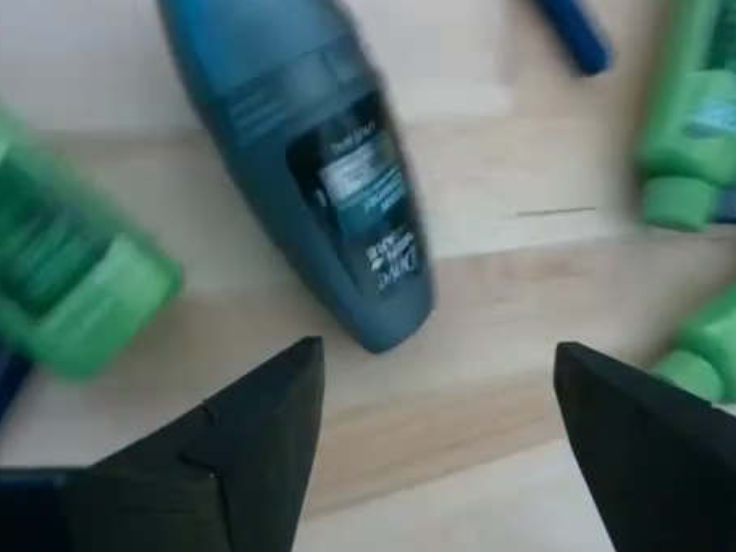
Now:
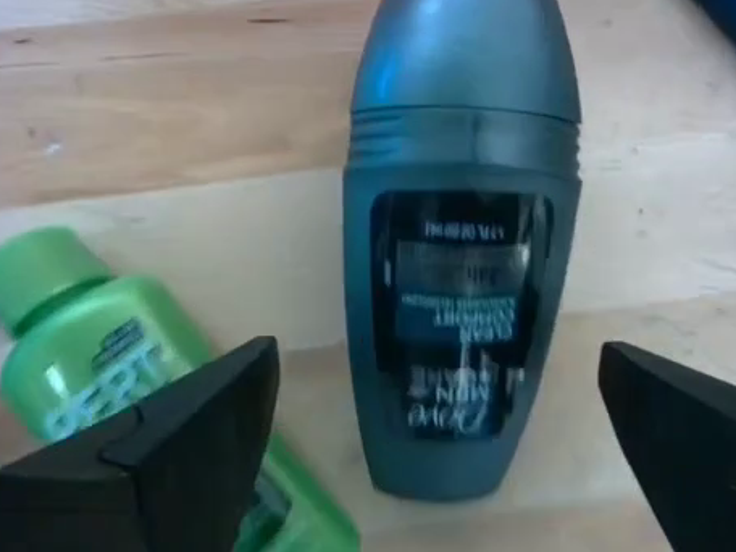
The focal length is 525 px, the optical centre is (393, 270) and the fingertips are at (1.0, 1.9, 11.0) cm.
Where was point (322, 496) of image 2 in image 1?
[139, 237]
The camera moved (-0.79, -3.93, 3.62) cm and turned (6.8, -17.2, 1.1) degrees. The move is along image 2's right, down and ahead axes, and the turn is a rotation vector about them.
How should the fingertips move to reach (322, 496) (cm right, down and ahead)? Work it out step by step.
Same point in image 1: (139, 237)
Lens distortion: small
Corrected for the turn = (139, 237) rotated by (-6.8, 17.2, -1.1) degrees = (314, 303)
Parallax in y = 303 - 496 = -193 px
Pixels from centre = 303 - 270 = 33 px
Depth = (focal length * move down - pixels from centre * move ahead) / parallax = (525 * (-3.93) - 33 * 3.62) / (-193) = (-2063.25 - 119.46) / (-193) = -2182.71 / (-193) = 11.3 cm
Right of the camera = (x - centre x) * depth / focal length = (322 - 393) * 11.3 / 525 = -1.5 cm
Down from the camera = (y - centre y) * depth / focal length = (496 - 270) * 11.3 / 525 = 4.9 cm
Offset = (right, down, depth) - fingertips = (-1.5, 4.9, 11.3) - (1.0, 1.9, 11.0) = (-2.5, 3.0, 0.3) cm
Between the fingers? no
